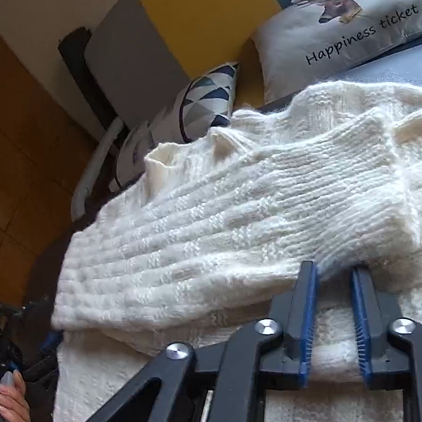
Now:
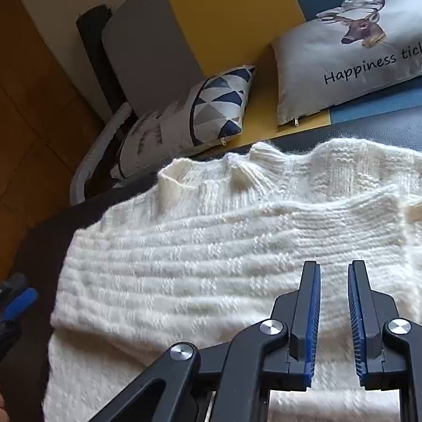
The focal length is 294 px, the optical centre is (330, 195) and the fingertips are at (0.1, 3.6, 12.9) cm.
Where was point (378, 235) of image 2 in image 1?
[365, 159]
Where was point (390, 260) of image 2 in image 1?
[380, 181]
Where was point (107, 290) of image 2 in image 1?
[100, 280]
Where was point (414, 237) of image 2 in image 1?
[403, 158]
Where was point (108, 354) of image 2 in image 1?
[106, 349]
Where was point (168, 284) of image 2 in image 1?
[154, 257]
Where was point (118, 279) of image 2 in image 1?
[109, 266]
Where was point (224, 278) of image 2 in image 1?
[206, 236]
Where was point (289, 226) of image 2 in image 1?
[269, 169]
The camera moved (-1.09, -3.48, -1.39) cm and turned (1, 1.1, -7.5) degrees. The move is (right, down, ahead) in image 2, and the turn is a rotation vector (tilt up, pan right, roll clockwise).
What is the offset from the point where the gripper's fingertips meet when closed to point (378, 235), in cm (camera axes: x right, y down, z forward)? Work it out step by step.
In image 1: (365, 159)
Lens distortion: small
Without the rotation = (365, 159) rotated by (-1, -1.1, 7.5) degrees = (363, 169)
Parallax in y = 169 − 235 = -66 px
Pixels from centre = 169 − 195 = -26 px
Depth = (focal length × move down − pixels from centre × move ahead) / parallax = (294 × (-3.48) − (-26) × (-1.39)) / (-66) = (-1023.12 − 36.14) / (-66) = -1059.26 / (-66) = 16.0 cm
Right of the camera = (x − centre x) × depth / focal length = (378 − 330) × 16.0 / 294 = 2.6 cm
Down from the camera = (y − centre y) × depth / focal length = (235 − 195) × 16.0 / 294 = 2.2 cm
Offset = (right, down, depth) − fingertips = (2.6, 2.2, 16.0) − (0.1, 3.6, 12.9) = (2.5, -1.4, 3.1) cm
Between the fingers? no
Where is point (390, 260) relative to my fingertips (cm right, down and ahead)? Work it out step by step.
In image 1: (380, 181)
Lens distortion: small
Without the rotation = (380, 181) rotated by (-1, -1.1, 7.5) degrees = (375, 192)
Parallax in y = 192 − 260 = -68 px
Pixels from centre = 192 − 195 = -3 px
Depth = (focal length × move down − pixels from centre × move ahead) / parallax = (294 × (-3.48) − (-3) × (-1.39)) / (-68) = (-1023.12 − 4.17) / (-68) = -1027.29 / (-68) = 15.1 cm
Right of the camera ≈ 3.2 cm
Down from the camera ≈ 3.5 cm
Offset = (right, down, depth) − fingertips = (3.2, 3.5, 15.1) − (0.1, 3.6, 12.9) = (3.1, -0.1, 2.2) cm
Between the fingers? no
